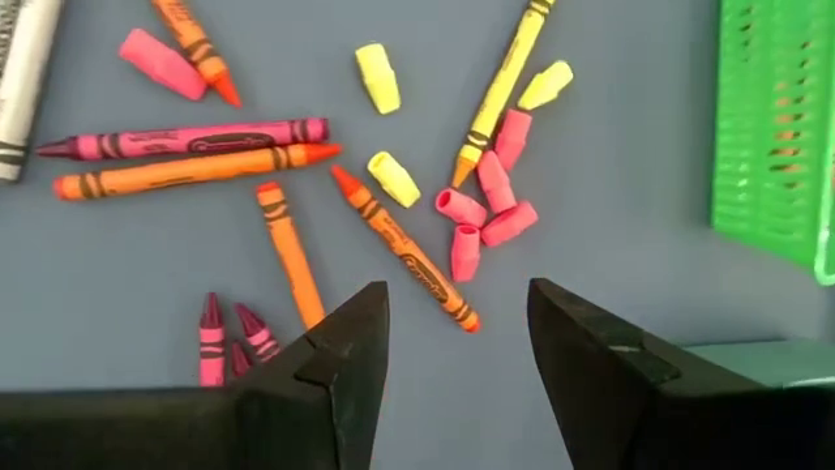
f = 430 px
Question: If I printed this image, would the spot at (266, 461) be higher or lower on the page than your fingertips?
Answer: lower

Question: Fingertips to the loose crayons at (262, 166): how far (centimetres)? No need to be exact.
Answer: 9

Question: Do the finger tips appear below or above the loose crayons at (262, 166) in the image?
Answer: below

